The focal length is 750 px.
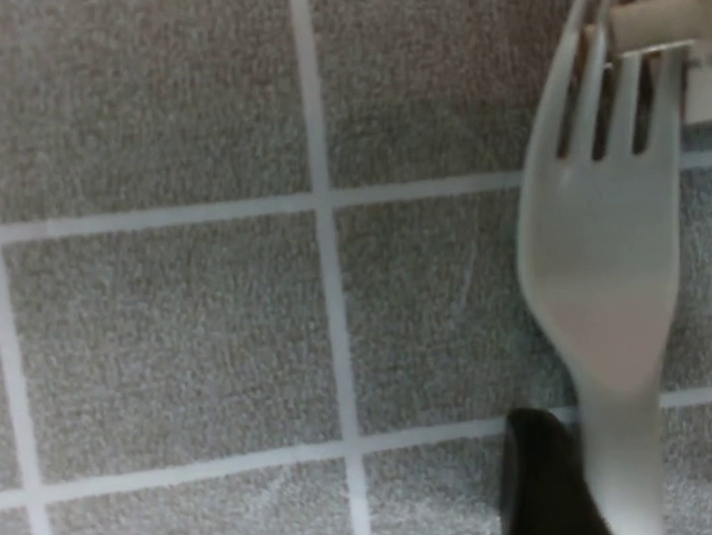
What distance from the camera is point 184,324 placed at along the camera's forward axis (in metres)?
0.131

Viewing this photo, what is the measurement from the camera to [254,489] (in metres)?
0.135

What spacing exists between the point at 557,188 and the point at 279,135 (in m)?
0.049

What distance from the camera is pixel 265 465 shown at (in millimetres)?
135

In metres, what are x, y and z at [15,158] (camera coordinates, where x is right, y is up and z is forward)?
(-0.055, 0.018, 0.124)

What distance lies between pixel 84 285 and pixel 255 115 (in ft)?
0.134

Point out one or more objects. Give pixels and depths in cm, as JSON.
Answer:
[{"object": "grey fork", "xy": [610, 274], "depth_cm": 13.0}]

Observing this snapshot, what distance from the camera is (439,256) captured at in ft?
0.443

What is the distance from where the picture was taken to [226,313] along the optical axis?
0.132m

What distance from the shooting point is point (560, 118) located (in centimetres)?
12.9

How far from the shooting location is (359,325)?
135 millimetres

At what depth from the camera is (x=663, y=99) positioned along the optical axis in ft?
0.423

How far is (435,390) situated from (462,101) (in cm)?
5.2

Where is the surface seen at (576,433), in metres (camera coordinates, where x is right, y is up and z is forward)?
(0.040, -0.030, 0.137)

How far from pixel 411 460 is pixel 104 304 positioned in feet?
0.198
